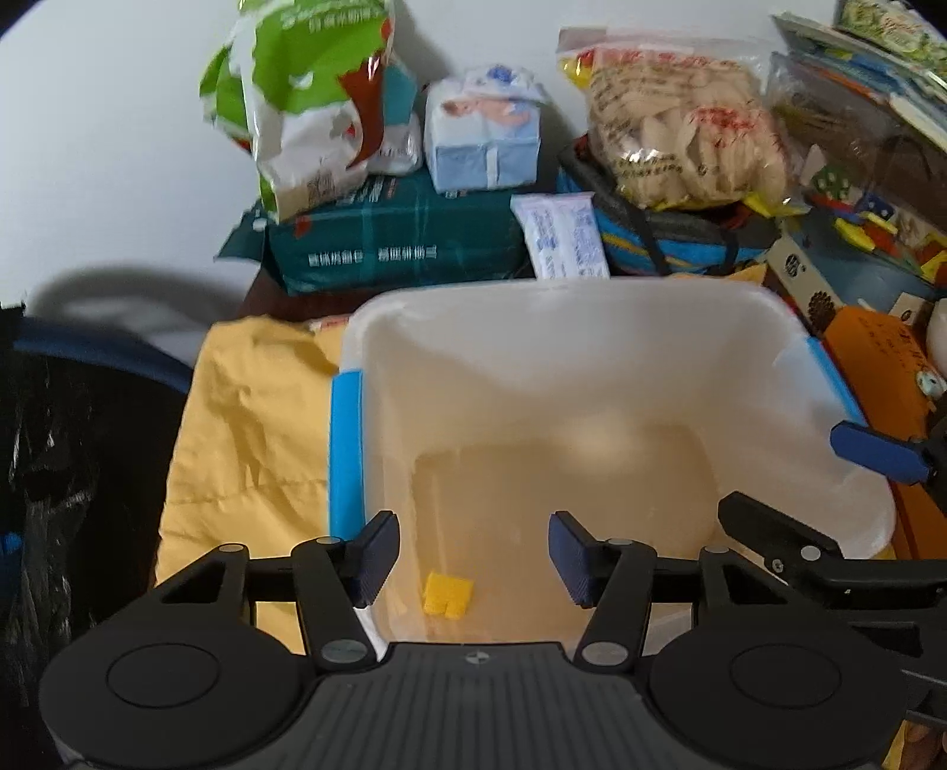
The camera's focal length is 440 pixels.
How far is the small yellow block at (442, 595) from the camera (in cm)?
27.8
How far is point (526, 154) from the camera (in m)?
0.36
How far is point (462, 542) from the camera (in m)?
0.29
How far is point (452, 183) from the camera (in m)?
0.39
